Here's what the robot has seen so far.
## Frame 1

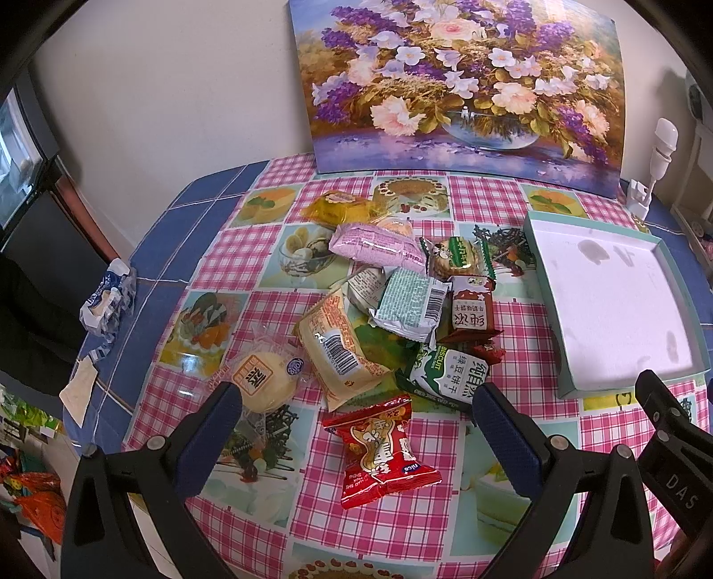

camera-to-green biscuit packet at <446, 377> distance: 20.6 centimetres
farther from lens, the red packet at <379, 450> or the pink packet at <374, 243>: the pink packet
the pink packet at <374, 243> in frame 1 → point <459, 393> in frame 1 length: 15.9 centimetres
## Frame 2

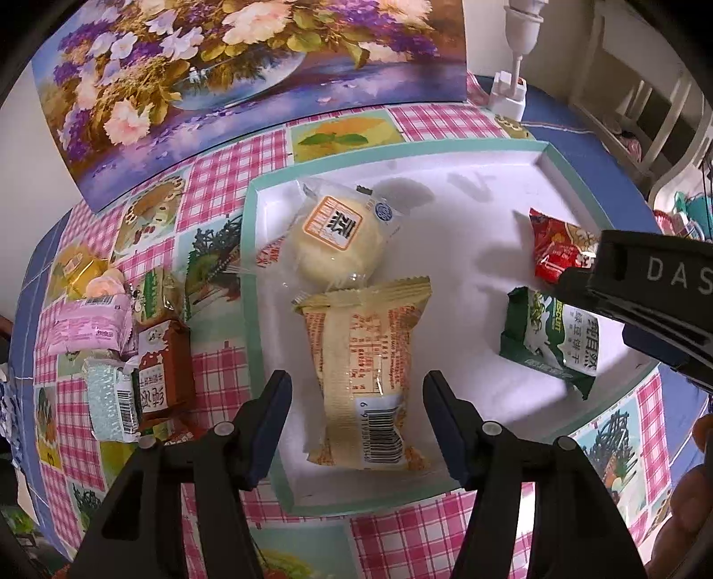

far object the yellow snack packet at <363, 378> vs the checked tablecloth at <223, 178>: the checked tablecloth
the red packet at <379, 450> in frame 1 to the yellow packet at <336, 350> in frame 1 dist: 8.7 centimetres
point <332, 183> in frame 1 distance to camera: 44.1 centimetres
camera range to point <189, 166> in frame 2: 26.6 centimetres
